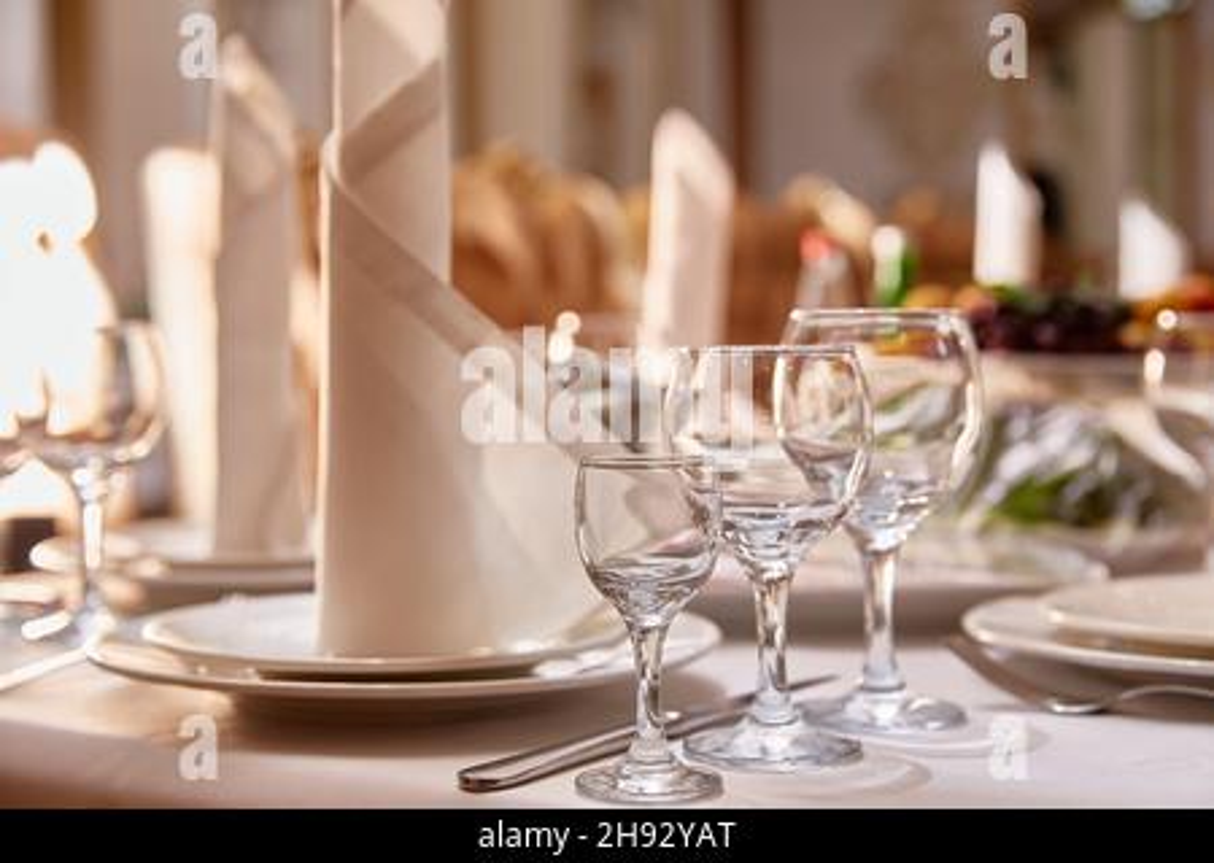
In this image, the depth of the wine glass at (899, 484) is roughly 1164 millimetres.
Regardless of how they appear in the image, the bigger of the wine glass at (899, 484) and the folded white napkin at (233, 314) is the folded white napkin.
At full length, the stemmed glass at (775, 511) measures close to 161 millimetres.
The length of the white plate at (392, 691) is about 249 millimetres.
